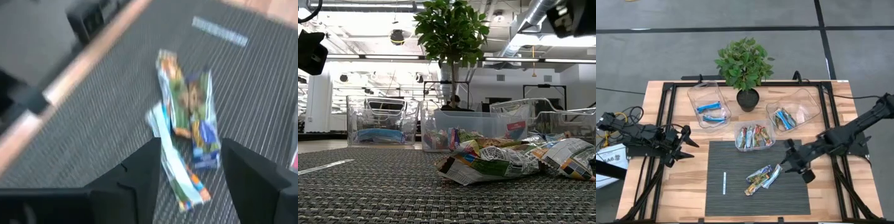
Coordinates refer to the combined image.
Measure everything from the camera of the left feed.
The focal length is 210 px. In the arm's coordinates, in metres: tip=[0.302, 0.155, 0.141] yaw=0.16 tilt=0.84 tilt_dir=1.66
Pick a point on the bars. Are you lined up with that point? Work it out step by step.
Bars: pixel (186, 124)
Going straight down, the gripper lands at: (171, 185)
Error right in the picture ~ 0.018 m
Error up in the picture ~ 0.070 m
Picture right, in the arm's axes = (cos(yaw), sin(yaw)) = (cos(0.16), sin(0.16)) = (0.987, 0.159)
Picture up, in the arm's axes = (-sin(yaw), cos(yaw)) = (-0.159, 0.987)
Move = error right * picture right + error up * picture up = 0.018 * (0.987, 0.159) + 0.070 * (-0.159, 0.987) = (0.007, 0.072) m
Goal = tip + move = (0.302, 0.155) + (0.007, 0.072) = (0.309, 0.227) m
Distance to move = sqrt(0.007**2 + 0.072**2) = 0.072 m
Lined up (within 0.02 m)? 0.072 >= 0.02, so no
